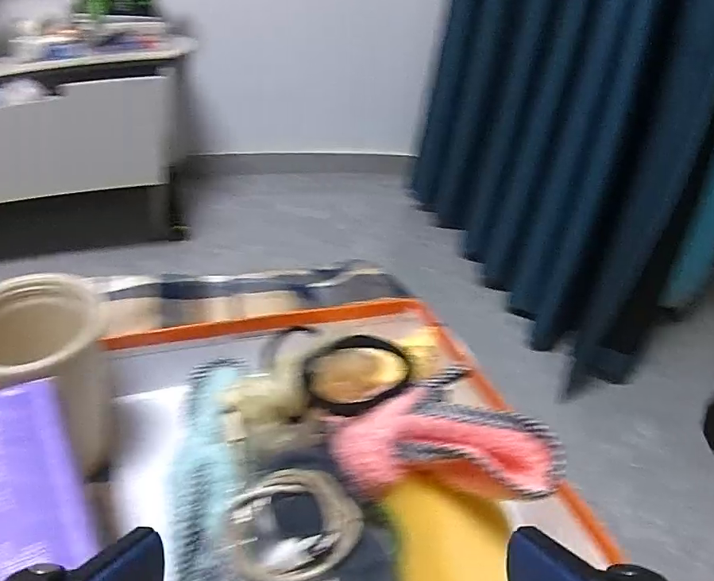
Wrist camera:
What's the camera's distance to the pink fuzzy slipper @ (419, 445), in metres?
About 0.260 m.
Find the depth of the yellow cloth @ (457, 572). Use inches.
Somewhere near 9.1 in.
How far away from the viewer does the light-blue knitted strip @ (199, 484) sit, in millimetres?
Roughly 269 mm from the viewpoint.
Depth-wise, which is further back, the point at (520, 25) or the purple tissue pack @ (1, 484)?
The point at (520, 25) is deeper.
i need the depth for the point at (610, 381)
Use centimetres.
I'd estimate 116.4 cm.
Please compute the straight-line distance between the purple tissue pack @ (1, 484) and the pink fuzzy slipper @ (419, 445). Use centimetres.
Roughly 18.0 cm.
